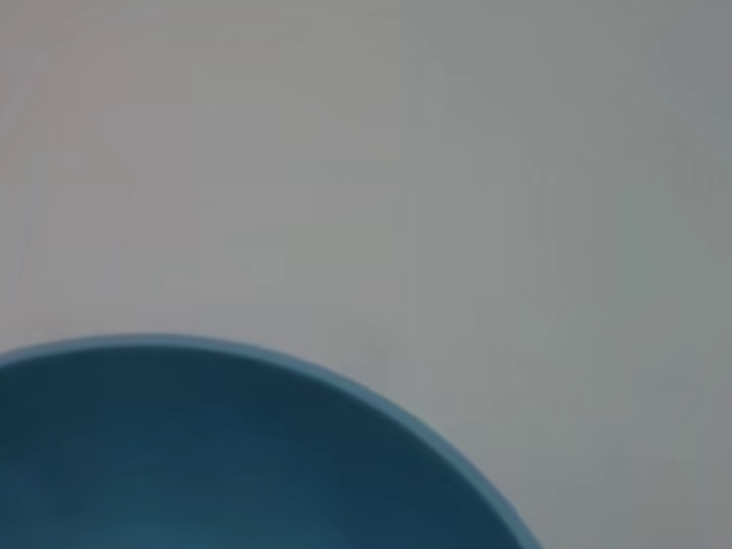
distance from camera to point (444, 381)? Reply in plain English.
The depth is 28.8 centimetres.

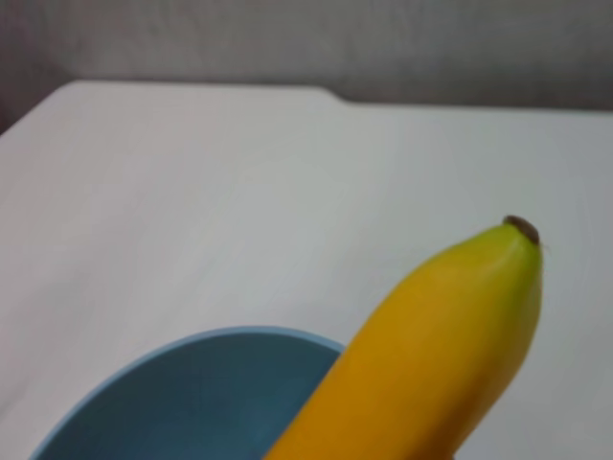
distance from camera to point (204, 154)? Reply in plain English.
The depth is 53.6 centimetres.

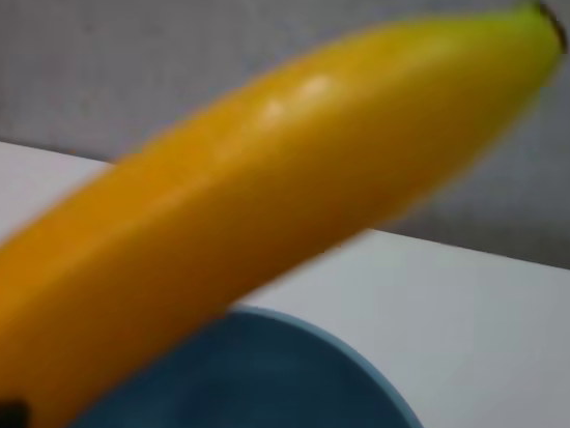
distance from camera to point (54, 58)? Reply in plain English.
The depth is 66.6 centimetres.

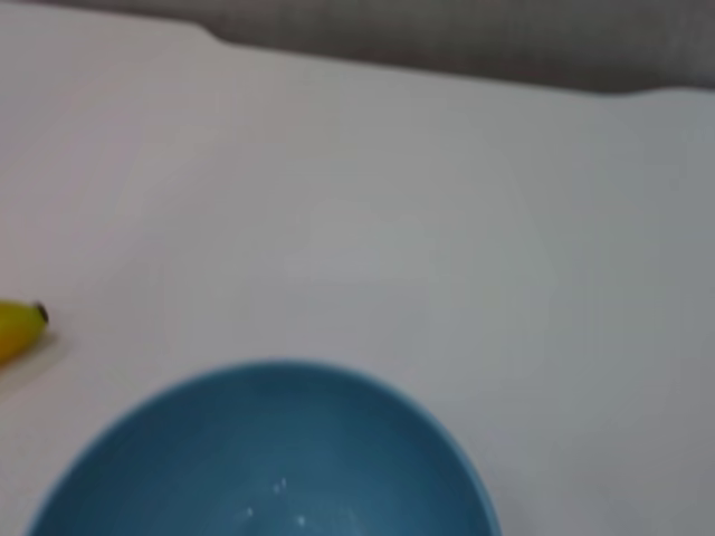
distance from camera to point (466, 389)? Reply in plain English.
The depth is 31.1 centimetres.

